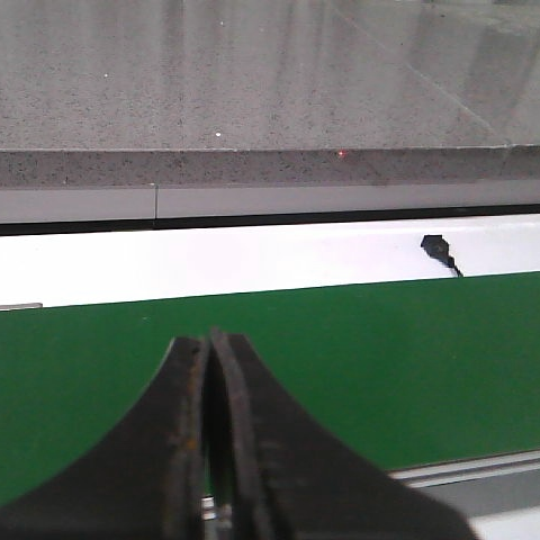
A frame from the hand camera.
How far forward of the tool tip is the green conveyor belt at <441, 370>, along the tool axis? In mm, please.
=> 219 mm
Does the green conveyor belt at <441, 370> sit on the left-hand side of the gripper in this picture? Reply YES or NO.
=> NO
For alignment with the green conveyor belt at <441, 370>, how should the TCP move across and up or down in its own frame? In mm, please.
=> right: 160 mm, down: 135 mm
